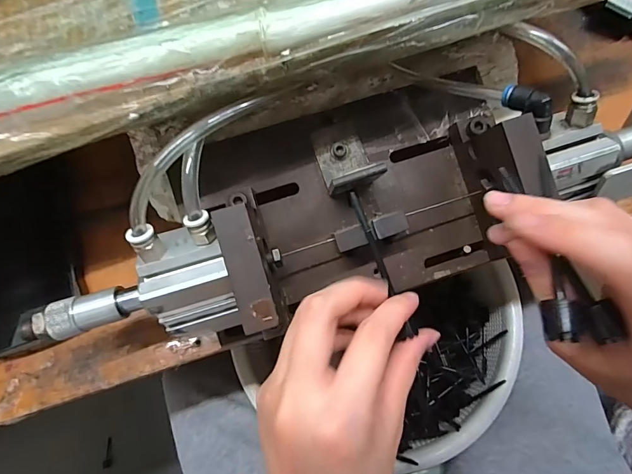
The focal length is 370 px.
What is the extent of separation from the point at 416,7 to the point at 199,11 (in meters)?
0.123

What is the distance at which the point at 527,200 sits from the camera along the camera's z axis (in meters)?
0.163

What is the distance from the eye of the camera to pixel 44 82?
190 millimetres

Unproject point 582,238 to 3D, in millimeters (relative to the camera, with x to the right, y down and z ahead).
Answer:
(100, 0, 136)

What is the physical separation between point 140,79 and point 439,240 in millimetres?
220

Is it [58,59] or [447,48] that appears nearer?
[58,59]

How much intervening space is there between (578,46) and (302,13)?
12.56 inches

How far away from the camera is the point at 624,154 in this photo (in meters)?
0.242

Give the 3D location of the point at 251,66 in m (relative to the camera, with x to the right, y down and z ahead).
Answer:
(-0.034, -0.092, 0.199)

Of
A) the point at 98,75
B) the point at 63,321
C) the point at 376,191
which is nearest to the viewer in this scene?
the point at 98,75

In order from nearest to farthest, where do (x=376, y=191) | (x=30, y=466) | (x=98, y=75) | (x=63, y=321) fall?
1. (x=98, y=75)
2. (x=63, y=321)
3. (x=376, y=191)
4. (x=30, y=466)

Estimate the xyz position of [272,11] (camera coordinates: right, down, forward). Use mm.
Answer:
(-22, -117, 190)

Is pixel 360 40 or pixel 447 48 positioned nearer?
pixel 360 40

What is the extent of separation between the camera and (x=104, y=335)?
303mm

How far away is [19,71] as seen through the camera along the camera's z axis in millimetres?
189

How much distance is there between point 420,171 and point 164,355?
0.787 ft

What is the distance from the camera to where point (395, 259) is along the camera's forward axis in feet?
0.915

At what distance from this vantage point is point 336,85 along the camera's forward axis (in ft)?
0.958

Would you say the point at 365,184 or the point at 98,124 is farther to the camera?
the point at 365,184

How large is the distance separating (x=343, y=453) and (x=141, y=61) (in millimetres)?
206

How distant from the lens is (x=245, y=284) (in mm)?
207

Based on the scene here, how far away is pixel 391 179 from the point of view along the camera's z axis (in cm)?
28.0

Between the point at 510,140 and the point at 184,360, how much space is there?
0.275 metres
